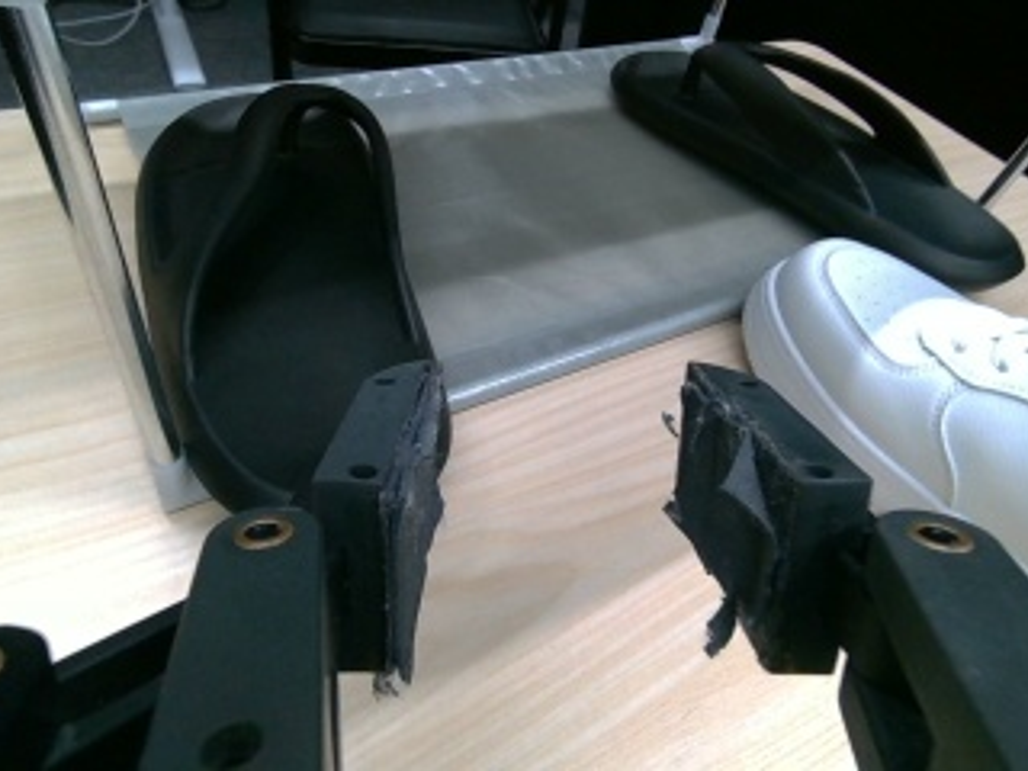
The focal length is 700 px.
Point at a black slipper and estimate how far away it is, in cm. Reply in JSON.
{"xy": [862, 181], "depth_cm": 37.5}
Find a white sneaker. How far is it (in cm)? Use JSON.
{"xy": [1003, 422], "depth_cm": 23.6}
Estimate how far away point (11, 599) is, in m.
0.213
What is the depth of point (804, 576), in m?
0.077
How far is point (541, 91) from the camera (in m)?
0.485
